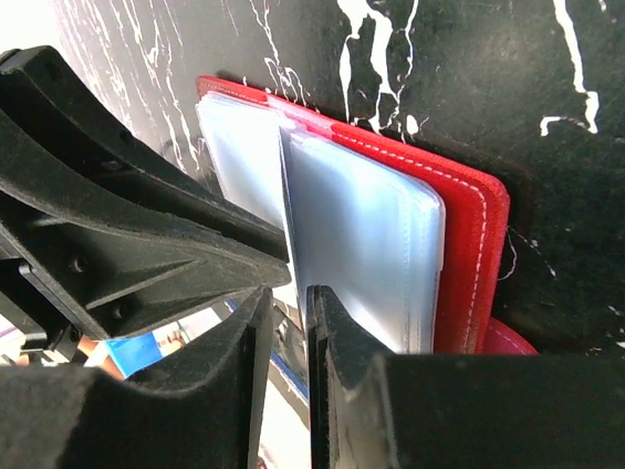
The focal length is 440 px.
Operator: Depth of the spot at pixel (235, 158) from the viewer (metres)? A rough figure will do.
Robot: 0.19 metres.
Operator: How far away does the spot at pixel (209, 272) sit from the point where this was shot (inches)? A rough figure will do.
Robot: 7 inches.
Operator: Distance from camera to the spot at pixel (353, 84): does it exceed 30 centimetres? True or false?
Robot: False.
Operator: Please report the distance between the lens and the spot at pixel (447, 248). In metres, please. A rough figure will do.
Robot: 0.11 metres.
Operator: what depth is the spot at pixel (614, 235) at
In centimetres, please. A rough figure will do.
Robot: 8 centimetres.
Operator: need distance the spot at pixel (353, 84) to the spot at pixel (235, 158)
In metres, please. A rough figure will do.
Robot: 0.08 metres.
